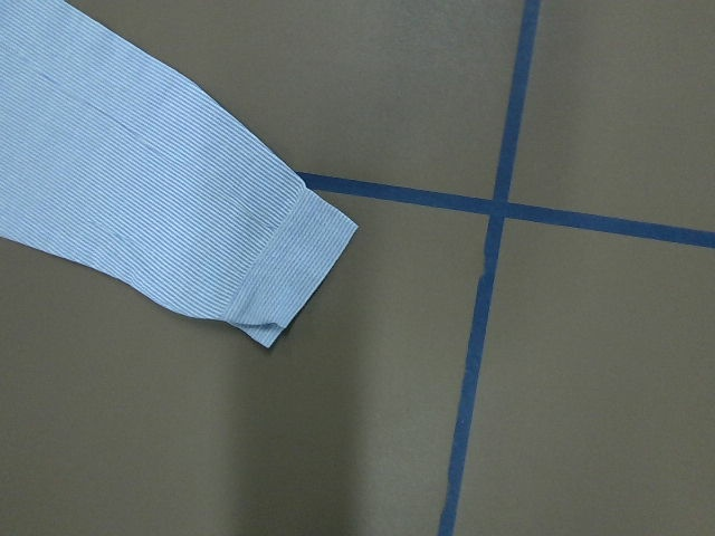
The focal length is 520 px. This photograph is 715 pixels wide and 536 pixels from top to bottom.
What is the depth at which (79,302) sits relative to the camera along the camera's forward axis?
364mm

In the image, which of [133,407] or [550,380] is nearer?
[550,380]

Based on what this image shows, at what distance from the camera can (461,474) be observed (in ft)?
1.129

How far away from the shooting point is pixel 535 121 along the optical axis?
0.334m

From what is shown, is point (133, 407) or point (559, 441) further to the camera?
point (133, 407)

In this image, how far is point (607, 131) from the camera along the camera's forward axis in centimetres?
33.1

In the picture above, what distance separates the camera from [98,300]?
36.3 centimetres

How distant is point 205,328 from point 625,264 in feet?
0.927

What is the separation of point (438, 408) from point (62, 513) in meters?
0.278

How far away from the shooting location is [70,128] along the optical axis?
0.359 m

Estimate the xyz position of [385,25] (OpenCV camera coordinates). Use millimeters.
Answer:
(18, -159, 340)

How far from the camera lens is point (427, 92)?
0.339 metres

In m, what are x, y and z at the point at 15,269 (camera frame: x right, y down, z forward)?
(-0.245, 0.002, 0.367)

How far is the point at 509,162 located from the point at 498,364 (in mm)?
133

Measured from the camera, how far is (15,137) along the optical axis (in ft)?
1.191

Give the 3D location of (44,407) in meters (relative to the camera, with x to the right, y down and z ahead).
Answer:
(-0.224, 0.100, 0.366)

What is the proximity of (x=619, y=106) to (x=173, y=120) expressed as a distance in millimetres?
294

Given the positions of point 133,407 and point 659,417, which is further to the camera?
point 133,407

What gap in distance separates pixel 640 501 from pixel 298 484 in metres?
0.225

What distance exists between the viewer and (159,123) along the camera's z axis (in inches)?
13.94

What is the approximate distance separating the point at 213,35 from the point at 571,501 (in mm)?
393
